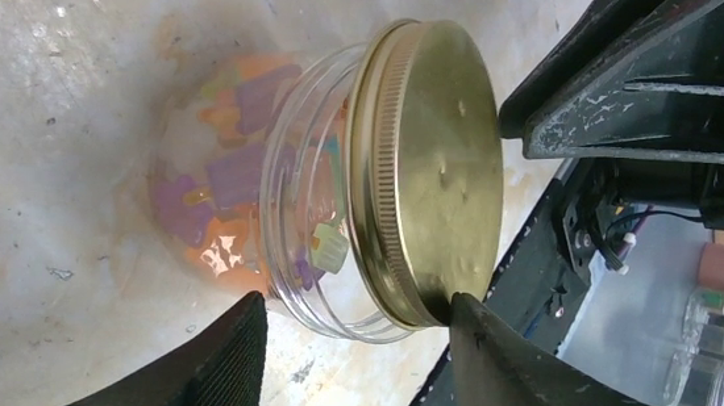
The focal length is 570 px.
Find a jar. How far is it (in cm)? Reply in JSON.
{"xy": [328, 181], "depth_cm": 12.9}
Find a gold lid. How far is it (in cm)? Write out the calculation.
Pixel: (425, 181)
Edge pixels: (415, 21), (433, 325)
Apparent size = √((433 - 415)² + (325 - 21)²) = 305 px
Real size ≈ 7.3 cm
Distance from the camera = focal length × real size / apparent size = 570 × 7.3 / 305 = 13.6 cm
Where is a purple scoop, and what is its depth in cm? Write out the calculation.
Pixel: (184, 220)
Edge pixels: (164, 181), (202, 243)
Apparent size = √((202 - 164)² + (243 - 181)²) = 73 px
Real size ≈ 2.2 cm
Distance from the camera = focal length × real size / apparent size = 570 × 2.2 / 73 = 17.2 cm
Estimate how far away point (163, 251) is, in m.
0.175
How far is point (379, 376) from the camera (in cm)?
26.8
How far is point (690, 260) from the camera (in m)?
0.725
